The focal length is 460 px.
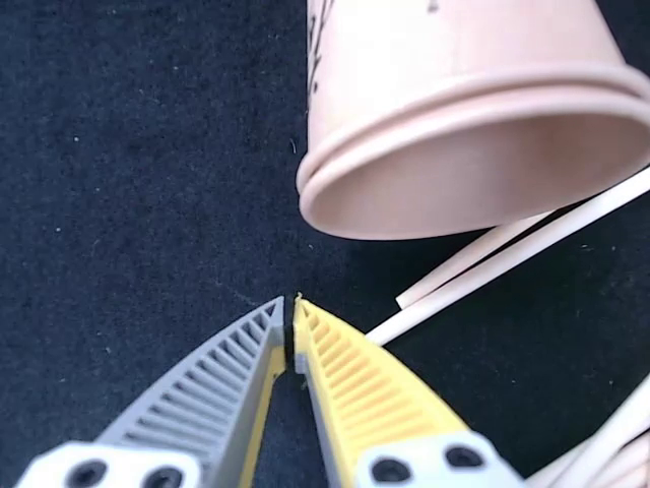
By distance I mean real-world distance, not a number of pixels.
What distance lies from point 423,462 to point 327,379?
0.099 ft

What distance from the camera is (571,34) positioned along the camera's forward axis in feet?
0.276

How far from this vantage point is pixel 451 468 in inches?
2.88

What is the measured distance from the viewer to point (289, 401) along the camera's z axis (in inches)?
5.39

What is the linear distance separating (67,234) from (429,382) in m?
0.119

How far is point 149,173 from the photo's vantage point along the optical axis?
0.475 feet

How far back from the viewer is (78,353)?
139mm

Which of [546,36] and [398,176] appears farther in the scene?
[398,176]

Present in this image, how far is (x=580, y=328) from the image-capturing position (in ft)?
0.461

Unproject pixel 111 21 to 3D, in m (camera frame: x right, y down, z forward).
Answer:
(-0.066, -0.070, 0.150)

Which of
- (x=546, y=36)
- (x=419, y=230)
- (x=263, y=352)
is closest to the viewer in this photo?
(x=546, y=36)

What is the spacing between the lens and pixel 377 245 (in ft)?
0.467

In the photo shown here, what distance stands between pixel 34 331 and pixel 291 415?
0.082 metres

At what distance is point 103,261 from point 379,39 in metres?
0.103

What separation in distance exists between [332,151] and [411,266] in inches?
2.35

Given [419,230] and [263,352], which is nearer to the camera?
[263,352]

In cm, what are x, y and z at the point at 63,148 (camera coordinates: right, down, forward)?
(-7.9, -2.8, 14.6)

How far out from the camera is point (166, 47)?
149 millimetres

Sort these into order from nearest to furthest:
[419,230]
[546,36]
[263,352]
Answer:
[546,36] → [263,352] → [419,230]

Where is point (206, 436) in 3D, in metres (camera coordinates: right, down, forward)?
(-0.019, 0.035, 0.082)

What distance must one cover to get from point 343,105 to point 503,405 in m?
0.101

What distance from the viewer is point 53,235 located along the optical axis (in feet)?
0.469

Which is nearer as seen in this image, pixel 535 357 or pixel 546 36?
pixel 546 36
